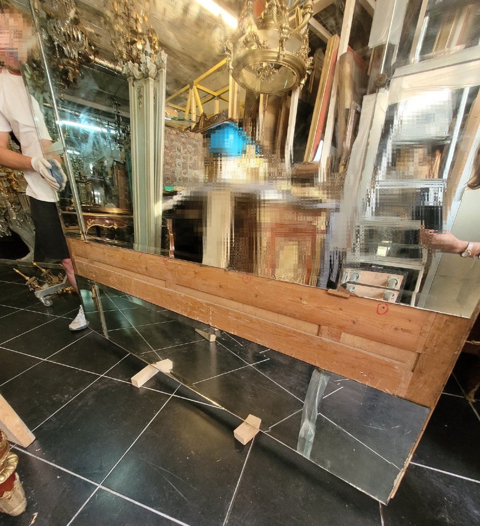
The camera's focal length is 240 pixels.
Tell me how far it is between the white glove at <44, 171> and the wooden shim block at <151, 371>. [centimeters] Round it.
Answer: 107 centimeters
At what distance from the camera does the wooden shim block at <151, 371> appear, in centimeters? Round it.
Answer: 106 centimeters
